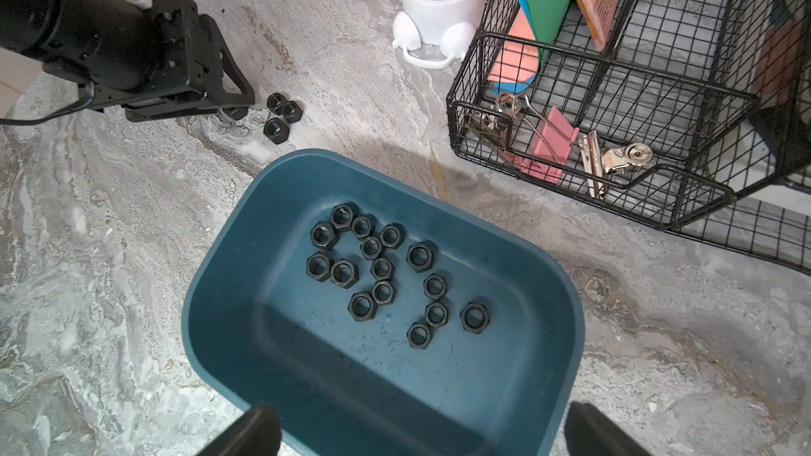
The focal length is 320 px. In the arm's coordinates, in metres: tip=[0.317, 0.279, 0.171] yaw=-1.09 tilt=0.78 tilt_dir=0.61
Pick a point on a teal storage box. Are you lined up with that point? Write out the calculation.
Teal storage box: pixel (574, 313)
Where the gripper would land if it went straight down: (453, 377)
Error right in the image ≈ 0.075 m
Error up in the image ≈ 0.040 m
Image right, in the arm's axes = (cos(yaw), sin(yaw)) = (cos(-1.09), sin(-1.09)) = (0.462, -0.887)
Image up, in the arm's axes = (-sin(yaw), cos(yaw)) = (0.887, 0.462)
Move = error right × image right + error up × image up = 0.075 × (0.462, -0.887) + 0.040 × (0.887, 0.462) = (0.070, -0.048) m
Target = tip + move = (0.317, 0.279) + (0.070, -0.048) = (0.387, 0.231) m
Length of the move = √(0.070² + (-0.048)²) = 0.085 m
Lined up (within 0.02 m)? 0.085 ≥ 0.02, so no
